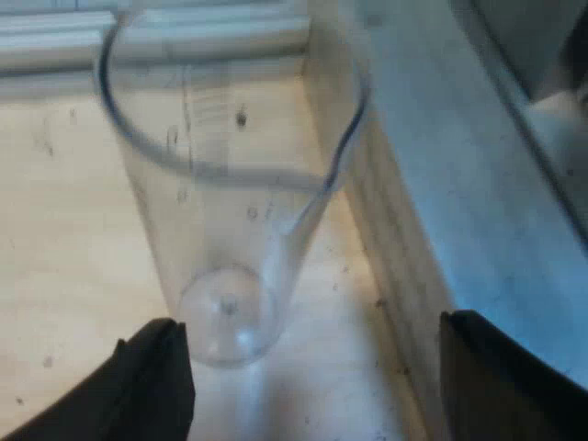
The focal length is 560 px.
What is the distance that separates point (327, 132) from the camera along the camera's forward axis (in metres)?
0.25

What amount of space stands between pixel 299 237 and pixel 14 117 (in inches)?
5.08

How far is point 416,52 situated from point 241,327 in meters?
0.12

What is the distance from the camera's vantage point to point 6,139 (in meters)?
0.23

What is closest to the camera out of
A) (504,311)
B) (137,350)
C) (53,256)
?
(137,350)

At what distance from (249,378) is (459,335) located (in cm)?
10.1

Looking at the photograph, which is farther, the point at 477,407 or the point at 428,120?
the point at 428,120

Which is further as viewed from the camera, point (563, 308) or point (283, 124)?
point (283, 124)

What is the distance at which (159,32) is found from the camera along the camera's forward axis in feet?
0.76

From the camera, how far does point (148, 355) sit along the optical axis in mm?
97

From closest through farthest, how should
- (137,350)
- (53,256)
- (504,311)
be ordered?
(137,350) → (504,311) → (53,256)

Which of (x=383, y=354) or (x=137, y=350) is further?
(x=383, y=354)

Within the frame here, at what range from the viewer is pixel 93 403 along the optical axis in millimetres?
83

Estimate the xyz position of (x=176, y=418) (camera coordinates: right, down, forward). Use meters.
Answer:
(-0.024, 0.035, 0.108)

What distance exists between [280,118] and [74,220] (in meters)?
0.10

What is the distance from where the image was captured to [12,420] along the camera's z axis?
0.17m

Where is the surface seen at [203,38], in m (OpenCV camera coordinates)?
(-0.041, -0.083, 0.238)

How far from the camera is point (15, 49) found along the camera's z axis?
0.22m

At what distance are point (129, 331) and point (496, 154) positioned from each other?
0.14 meters

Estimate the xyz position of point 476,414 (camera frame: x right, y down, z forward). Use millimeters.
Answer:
(32, 33, 101)

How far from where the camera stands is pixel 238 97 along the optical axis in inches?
10.07

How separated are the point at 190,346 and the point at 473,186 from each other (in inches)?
4.30

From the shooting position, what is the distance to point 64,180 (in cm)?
22.0
